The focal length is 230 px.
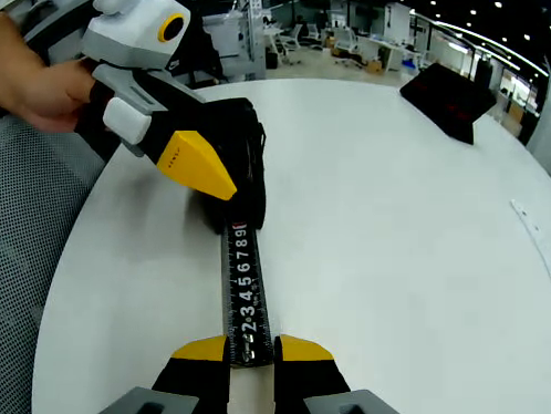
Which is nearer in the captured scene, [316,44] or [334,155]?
[334,155]

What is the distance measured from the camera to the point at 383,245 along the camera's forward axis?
6.71 inches

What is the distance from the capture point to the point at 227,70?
925 millimetres

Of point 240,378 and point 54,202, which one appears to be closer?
point 240,378

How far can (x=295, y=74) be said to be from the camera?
112.86 inches

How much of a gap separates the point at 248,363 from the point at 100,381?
10.6 cm

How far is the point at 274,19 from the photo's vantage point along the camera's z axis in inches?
163.64

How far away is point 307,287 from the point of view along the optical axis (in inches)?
5.81

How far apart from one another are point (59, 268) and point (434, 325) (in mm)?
319

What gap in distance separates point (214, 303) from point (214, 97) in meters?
0.397

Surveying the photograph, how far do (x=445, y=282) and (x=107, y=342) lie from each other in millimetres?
254

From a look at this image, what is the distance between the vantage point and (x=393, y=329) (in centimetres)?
12.4

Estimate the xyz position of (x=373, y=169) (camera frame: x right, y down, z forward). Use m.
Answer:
(0.107, -0.041, 0.237)

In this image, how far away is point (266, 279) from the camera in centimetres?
15.1

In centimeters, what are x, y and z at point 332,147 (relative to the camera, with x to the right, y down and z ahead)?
(6.7, -6.9, 26.4)

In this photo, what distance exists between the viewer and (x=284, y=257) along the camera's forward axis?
0.164 m

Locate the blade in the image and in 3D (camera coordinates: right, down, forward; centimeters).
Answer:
(245,282), at (-1.7, 4.5, 13.2)

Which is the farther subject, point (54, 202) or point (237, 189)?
point (54, 202)
